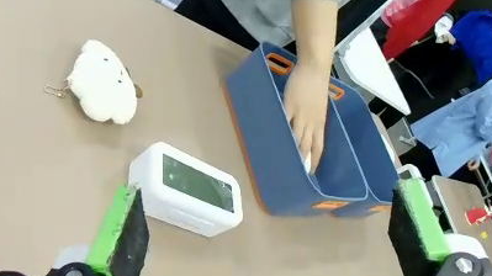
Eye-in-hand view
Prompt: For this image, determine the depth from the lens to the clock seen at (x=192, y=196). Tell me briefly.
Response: I'd estimate 46.6 cm.

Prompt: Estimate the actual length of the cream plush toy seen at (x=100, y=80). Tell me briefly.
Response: Looks like 9.3 cm.

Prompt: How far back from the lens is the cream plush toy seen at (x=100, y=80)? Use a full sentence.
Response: The cream plush toy seen at (x=100, y=80) sits about 46.3 cm away.

